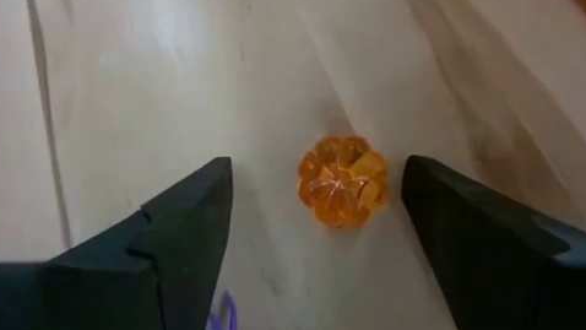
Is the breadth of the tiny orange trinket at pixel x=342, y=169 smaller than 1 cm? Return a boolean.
False

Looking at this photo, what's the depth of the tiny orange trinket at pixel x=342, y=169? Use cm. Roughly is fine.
10 cm

